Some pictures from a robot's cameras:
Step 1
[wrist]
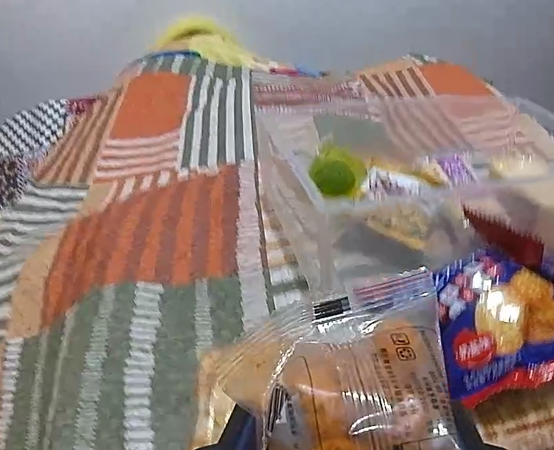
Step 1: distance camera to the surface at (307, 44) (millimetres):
1549
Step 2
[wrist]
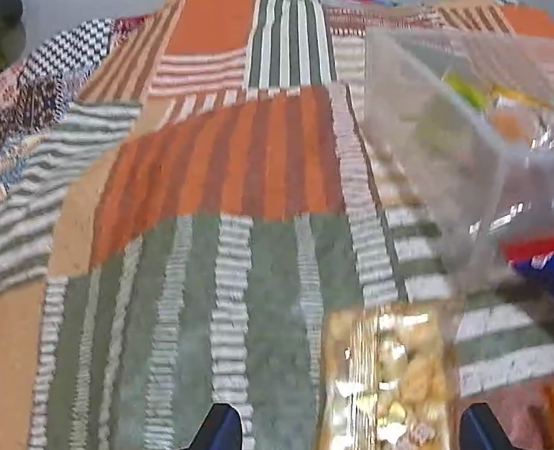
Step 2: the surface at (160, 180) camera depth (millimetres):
262
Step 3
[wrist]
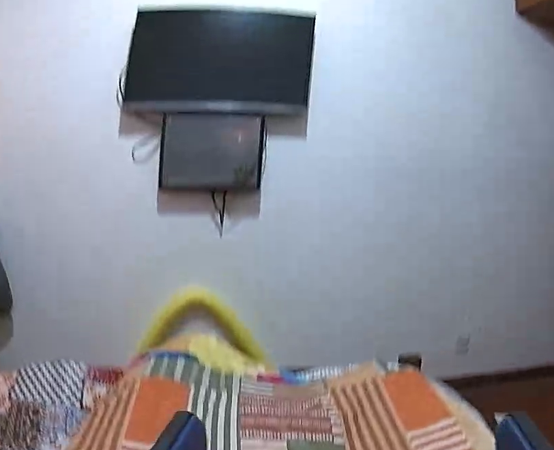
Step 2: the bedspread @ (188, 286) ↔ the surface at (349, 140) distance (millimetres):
152
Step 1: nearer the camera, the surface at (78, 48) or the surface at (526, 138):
surface at (526, 138)
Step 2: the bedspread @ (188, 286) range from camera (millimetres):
193
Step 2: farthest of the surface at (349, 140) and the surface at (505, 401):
surface at (349, 140)
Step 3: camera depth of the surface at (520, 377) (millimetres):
1958
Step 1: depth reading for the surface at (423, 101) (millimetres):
327
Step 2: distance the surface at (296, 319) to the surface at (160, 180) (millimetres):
135
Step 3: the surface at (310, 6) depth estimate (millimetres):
1650
